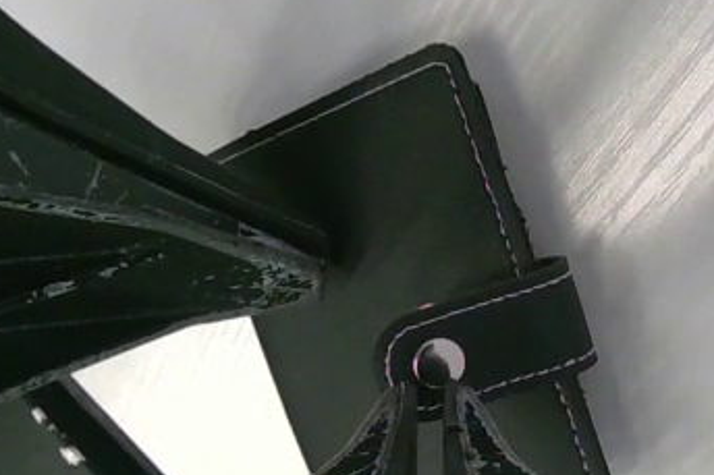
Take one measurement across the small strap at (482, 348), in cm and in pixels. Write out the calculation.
True size ~ 2.0 cm
Opposite edges: (466, 297), (498, 398)
Size in the image = sqrt((498 - 466)**2 + (398 - 297)**2) = 106 px
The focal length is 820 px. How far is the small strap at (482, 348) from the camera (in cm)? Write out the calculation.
Depth = focal length * true size / size in the image = 820 * 2.0 / 106 = 15.5 cm
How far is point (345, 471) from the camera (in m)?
0.100
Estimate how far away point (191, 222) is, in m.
0.140
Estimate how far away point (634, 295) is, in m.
0.164
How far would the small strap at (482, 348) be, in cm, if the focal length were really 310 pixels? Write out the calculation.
Depth = focal length * true size / size in the image = 310 * 2.0 / 106 = 5.8 cm
